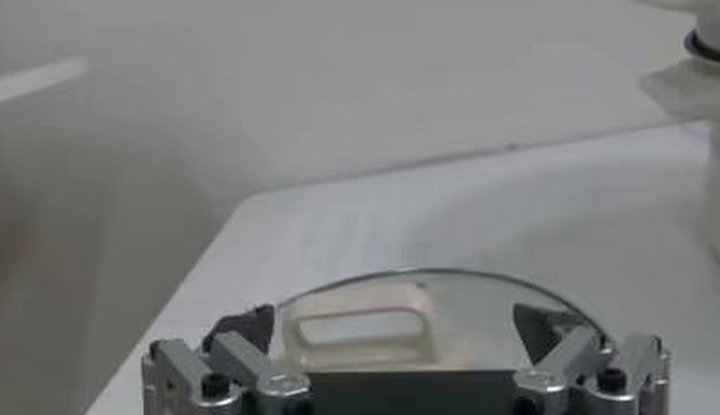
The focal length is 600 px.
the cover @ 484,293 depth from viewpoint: 428 mm
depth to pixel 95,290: 840 mm
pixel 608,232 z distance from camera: 481 mm
